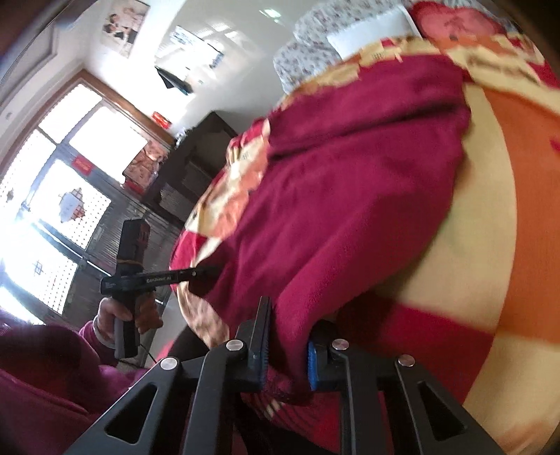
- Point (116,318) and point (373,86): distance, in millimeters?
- 511 millimeters
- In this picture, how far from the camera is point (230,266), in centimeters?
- 31.5 centimeters
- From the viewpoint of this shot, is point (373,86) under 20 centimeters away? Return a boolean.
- false
